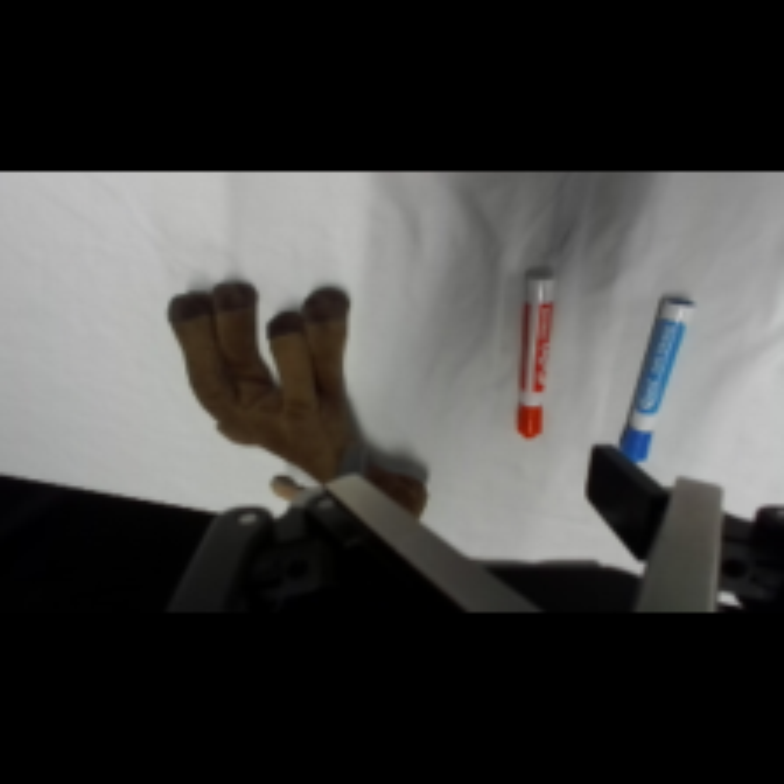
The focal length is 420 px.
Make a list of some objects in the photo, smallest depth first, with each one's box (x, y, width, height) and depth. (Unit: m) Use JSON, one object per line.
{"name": "blue marker", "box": [620, 298, 76, 164], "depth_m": 0.282}
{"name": "red marker", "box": [518, 270, 38, 168], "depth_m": 0.301}
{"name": "brown plush toy", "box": [168, 284, 259, 234], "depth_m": 0.309}

